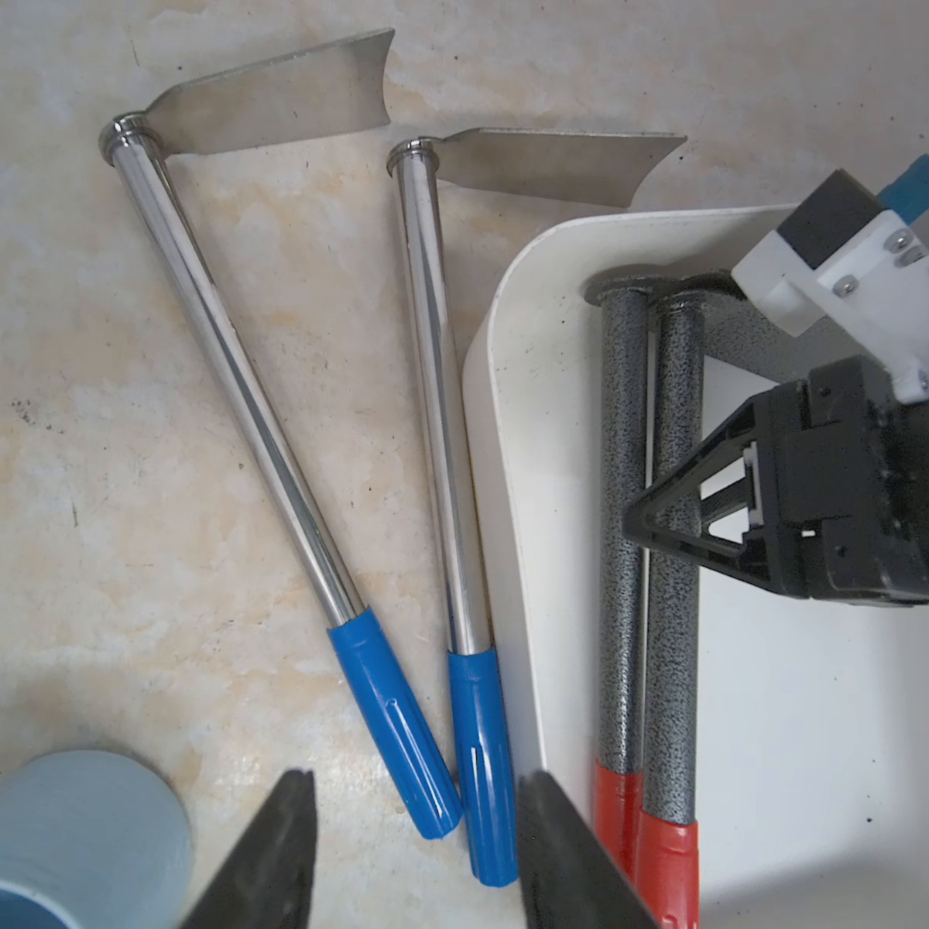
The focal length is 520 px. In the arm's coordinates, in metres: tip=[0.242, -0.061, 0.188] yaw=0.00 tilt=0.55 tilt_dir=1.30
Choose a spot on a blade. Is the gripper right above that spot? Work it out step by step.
Blade: pixel (309, 94)
Where the gripper would land: (341, 610)
Gap right in the image ≈ -0.017 m
Gap up in the image ≈ 0.231 m
Image right, in the arm's axes = (cos(yaw), sin(yaw)) = (cos(0.00), sin(0.00)) = (1.000, 0.000)
Image up, in the arm's axes = (-sin(yaw), cos(yaw)) = (0.000, 1.000)
Move = gap right × image right + gap up × image up = -0.017 × (1.000, 0.000) + 0.231 × (0.000, 1.000) = (-0.017, 0.231) m
Goal = tip + move = (0.242, -0.061) + (-0.017, 0.231) = (0.225, 0.170) m
Length of the move = √((-0.017)² + 0.231²) = 0.232 m
Lined up (within 0.02 m)? 0.232 ≥ 0.02, so no
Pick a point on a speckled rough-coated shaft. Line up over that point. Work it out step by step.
Speckled rough-coated shaft: pixel (624, 301)
Where the gripper would land: (341, 610)
Gap right in the image ≈ 0.129 m
Gap up in the image ≈ 0.137 m
Image right, in the arm's axes = (cos(yaw), sin(yaw)) = (cos(0.00), sin(0.00)) = (1.000, 0.000)
Image up, in the arm's axes = (-sin(yaw), cos(yaw)) = (0.000, 1.000)
Move = gap right × image right + gap up × image up = 0.129 × (1.000, 0.000) + 0.137 × (0.000, 1.000) = (0.129, 0.137) m
Goal = tip + move = (0.242, -0.061) + (0.129, 0.137) = (0.371, 0.076) m
Length of the move = √(0.129² + 0.137²) = 0.188 m
Lined up before moving (within 0.02 m)? 0.188 ≥ 0.02, so no
